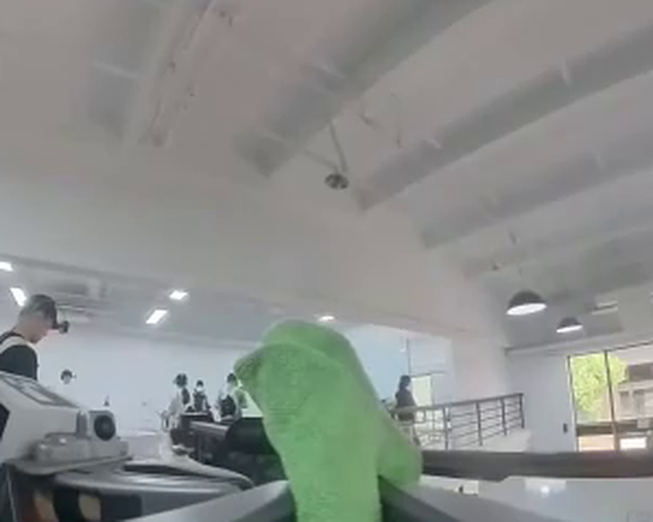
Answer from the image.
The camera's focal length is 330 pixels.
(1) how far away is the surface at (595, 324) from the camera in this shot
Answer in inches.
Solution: That's 185.9 in.
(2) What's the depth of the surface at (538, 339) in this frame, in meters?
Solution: 5.340 m from the camera.
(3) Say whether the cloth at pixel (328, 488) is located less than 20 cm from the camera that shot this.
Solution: yes
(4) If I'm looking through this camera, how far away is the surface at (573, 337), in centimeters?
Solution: Close to 499.6 cm.
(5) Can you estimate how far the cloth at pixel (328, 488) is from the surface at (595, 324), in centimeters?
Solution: The distance is about 666.9 cm.
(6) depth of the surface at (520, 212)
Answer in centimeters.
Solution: About 394.9 cm.
